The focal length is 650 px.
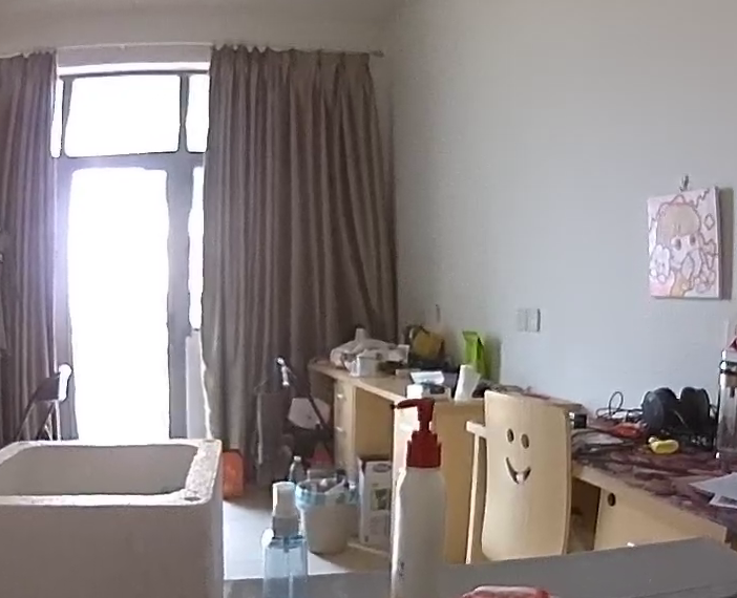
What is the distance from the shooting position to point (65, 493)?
0.43 m

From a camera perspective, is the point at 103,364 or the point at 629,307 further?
the point at 103,364

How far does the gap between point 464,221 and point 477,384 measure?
1.17 m

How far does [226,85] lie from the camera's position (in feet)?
12.62

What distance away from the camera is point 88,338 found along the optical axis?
3670 mm

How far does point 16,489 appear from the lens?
0.40 meters

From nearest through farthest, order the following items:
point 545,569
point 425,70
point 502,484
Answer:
point 545,569 → point 502,484 → point 425,70

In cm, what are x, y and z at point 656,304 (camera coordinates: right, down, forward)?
(83.6, -2.0, 176.1)

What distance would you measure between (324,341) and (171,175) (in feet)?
4.64

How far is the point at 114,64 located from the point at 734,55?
3.50 meters

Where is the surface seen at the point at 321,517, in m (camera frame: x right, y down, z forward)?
(-0.190, 0.910, 2.588)

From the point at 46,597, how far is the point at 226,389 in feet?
11.54

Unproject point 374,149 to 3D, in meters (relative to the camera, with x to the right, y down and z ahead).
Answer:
(0.050, -0.967, 4.092)

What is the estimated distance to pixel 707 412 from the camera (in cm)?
137.4

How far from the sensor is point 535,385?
2.40 metres

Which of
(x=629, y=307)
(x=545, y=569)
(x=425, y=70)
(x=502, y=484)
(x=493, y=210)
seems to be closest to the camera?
(x=545, y=569)

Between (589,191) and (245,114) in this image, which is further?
(245,114)

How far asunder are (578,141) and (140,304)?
2.72m

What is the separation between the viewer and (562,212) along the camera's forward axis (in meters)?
2.28

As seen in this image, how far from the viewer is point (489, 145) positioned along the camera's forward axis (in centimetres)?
283.4

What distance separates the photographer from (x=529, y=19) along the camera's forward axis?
2.45 m

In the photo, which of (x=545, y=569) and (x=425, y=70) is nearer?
(x=545, y=569)

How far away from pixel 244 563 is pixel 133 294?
6.556 feet
